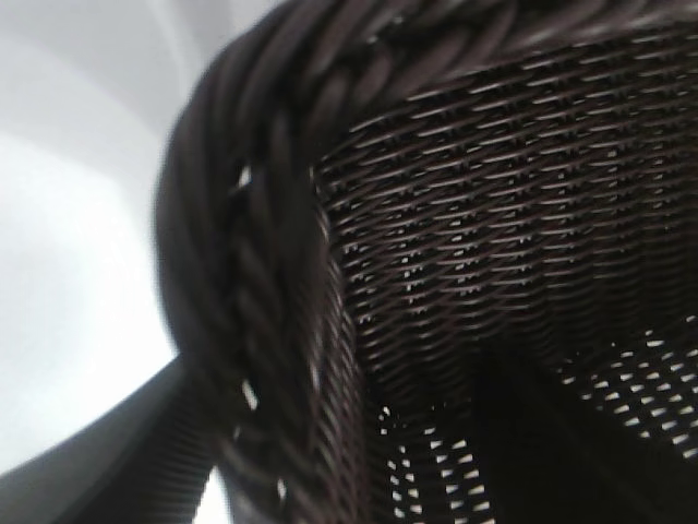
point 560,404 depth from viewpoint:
88 millimeters.
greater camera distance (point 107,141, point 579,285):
Point 579,285.
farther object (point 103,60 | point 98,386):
Point 98,386.
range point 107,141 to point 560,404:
139 millimeters.
